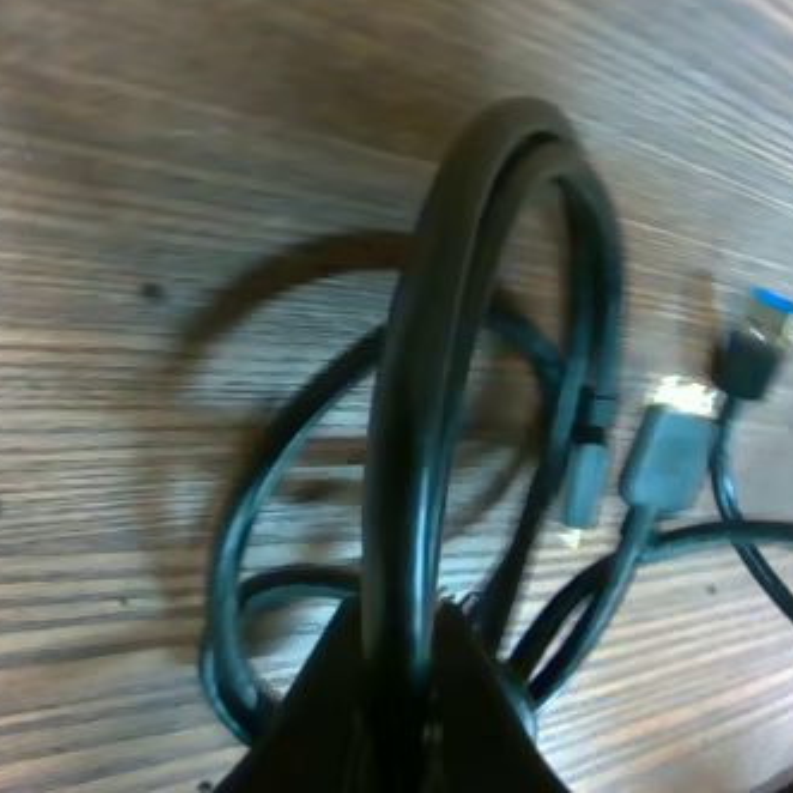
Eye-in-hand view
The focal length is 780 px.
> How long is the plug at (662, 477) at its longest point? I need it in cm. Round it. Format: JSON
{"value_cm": 4}
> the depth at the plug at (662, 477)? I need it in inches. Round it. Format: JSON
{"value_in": 7}
